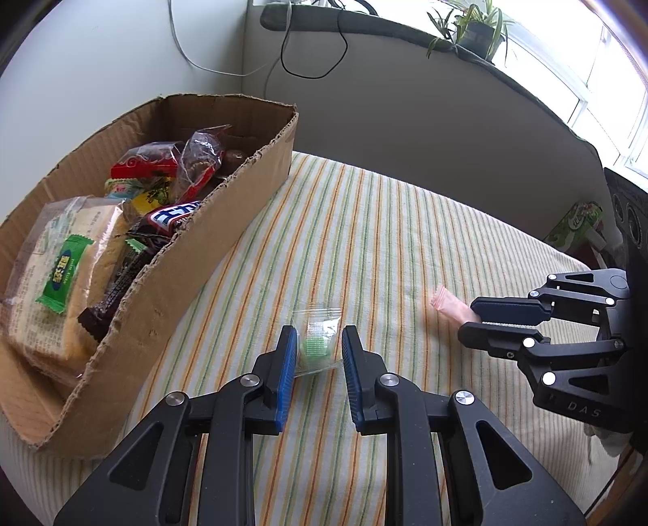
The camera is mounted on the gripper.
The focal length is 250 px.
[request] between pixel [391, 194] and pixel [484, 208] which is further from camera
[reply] pixel [484, 208]
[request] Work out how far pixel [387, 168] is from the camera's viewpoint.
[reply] 0.612 m
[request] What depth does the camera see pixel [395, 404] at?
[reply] 0.067 m
